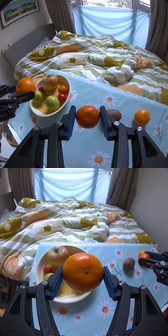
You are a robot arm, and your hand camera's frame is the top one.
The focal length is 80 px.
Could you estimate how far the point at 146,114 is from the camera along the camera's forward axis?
0.175m

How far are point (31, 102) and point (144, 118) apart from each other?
0.426 meters

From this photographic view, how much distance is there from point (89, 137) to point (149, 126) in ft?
0.732

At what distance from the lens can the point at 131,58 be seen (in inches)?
24.06

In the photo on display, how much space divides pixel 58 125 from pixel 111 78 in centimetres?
46.4

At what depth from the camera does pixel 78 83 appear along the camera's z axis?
348 mm

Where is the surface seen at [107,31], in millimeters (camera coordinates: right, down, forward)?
(405, -928, 1129)

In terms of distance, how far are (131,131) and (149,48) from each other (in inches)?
54.13

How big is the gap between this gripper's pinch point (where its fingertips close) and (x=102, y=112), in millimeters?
33

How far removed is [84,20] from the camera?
1.134 m

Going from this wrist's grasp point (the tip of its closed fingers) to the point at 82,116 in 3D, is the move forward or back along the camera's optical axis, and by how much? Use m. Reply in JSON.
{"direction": "back", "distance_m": 0.021}

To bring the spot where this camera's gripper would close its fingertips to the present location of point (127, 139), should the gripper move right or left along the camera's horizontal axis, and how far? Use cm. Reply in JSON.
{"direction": "right", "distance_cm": 3.1}

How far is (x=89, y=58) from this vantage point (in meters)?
0.709

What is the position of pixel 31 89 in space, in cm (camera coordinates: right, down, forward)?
(-11.4, 1.0, 14.6)

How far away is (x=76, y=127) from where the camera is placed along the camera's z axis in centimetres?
23.3

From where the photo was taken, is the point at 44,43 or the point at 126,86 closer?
the point at 126,86

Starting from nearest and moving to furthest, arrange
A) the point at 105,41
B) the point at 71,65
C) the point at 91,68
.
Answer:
the point at 91,68 < the point at 71,65 < the point at 105,41

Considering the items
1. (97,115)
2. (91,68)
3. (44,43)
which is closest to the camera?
(97,115)

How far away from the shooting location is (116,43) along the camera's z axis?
35.04 inches

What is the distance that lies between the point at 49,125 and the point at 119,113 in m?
0.249

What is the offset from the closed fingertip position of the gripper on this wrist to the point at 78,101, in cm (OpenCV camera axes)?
(-2.8, 2.1, 16.9)

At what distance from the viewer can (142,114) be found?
7.09 inches

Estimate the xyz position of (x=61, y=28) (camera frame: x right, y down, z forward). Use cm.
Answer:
(-44.4, -107.4, 120.0)

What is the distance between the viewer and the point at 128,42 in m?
1.083

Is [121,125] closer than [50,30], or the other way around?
[121,125]

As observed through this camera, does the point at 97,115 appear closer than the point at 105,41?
Yes

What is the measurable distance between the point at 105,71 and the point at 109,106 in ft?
0.989
